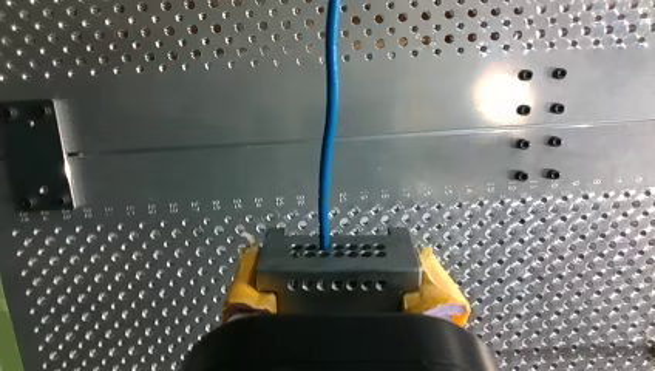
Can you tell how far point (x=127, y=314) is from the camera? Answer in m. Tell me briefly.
The camera's distance to point (x=127, y=314) comes out to 0.465 m.
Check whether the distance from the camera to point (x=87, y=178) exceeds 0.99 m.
no
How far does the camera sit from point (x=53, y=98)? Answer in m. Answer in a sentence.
From where the picture was taken, point (x=53, y=98) is about 0.412 m away.
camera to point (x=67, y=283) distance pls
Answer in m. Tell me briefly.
Measured from the camera, point (x=67, y=283) is 0.454 m away.
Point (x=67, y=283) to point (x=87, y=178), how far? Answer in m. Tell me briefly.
The distance from point (x=67, y=283) to point (x=87, y=178) is 0.109 m.
